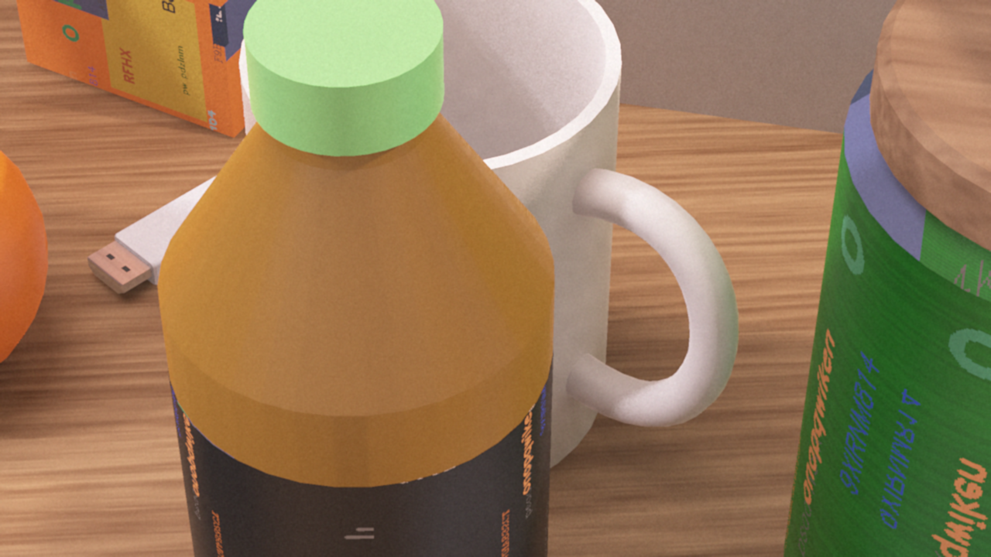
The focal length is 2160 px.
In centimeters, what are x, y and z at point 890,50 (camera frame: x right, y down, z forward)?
(6.6, -3.8, 36.4)

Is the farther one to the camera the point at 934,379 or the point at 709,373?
the point at 709,373

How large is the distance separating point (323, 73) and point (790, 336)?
8.80 inches

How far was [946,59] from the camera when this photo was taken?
0.362 metres

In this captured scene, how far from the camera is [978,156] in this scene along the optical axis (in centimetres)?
34.3

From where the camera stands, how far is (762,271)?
0.531m

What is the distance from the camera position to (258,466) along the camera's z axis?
0.349m

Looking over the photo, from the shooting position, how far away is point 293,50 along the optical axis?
321mm

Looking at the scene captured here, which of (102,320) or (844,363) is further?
(102,320)

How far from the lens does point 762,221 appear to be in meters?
0.545

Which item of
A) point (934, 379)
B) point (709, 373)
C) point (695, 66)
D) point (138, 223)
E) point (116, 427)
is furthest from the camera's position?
point (695, 66)

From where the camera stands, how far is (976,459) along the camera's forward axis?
37.0 centimetres

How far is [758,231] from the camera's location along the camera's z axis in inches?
21.35

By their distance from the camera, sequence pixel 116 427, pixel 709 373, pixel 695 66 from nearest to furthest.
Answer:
1. pixel 709 373
2. pixel 116 427
3. pixel 695 66

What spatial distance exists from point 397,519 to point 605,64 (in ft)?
0.426

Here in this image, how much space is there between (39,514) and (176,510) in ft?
0.098

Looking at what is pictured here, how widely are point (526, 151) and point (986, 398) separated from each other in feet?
0.345

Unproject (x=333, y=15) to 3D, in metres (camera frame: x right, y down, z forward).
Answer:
(-0.025, -0.040, 0.328)

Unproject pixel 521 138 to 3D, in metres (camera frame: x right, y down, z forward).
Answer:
(0.006, -0.032, 0.495)

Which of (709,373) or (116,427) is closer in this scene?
(709,373)

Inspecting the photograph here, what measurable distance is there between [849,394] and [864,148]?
4.7 cm

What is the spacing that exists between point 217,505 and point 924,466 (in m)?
0.123

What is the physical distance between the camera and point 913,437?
0.378 meters
